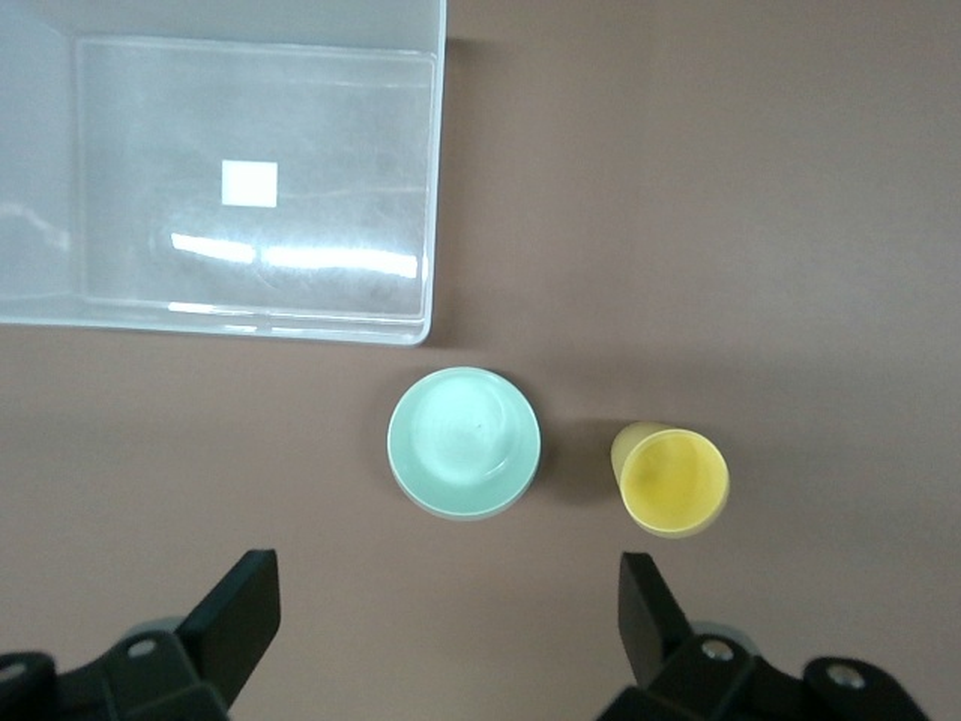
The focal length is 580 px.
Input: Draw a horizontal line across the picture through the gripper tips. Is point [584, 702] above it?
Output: no
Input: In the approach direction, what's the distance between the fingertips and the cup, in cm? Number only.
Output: 31.2
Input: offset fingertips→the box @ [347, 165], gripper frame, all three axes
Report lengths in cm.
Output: left: 10.3, up: 19.8, forward: 32.8
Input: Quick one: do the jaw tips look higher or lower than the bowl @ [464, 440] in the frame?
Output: lower
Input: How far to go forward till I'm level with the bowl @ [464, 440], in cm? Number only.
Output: 32.9
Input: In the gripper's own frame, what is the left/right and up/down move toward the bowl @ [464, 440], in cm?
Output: left: 0.8, down: 2.9
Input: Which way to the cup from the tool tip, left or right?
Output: right
